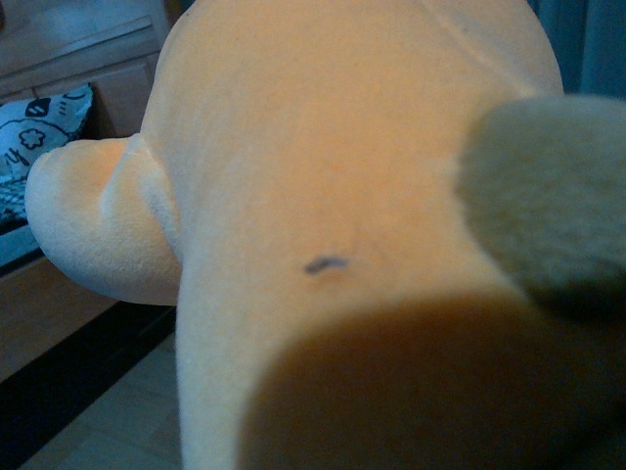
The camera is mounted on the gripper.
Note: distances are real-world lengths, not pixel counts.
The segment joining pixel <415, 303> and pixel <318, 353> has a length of 2.1 cm.
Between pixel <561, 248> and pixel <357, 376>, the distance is 4.4 cm.
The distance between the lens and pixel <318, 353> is 7.7 cm.
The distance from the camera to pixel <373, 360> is 7.6 cm.
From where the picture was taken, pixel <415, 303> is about 7.5 cm away.
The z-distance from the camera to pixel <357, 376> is 7.5 cm.
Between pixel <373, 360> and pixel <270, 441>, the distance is 2.5 cm.
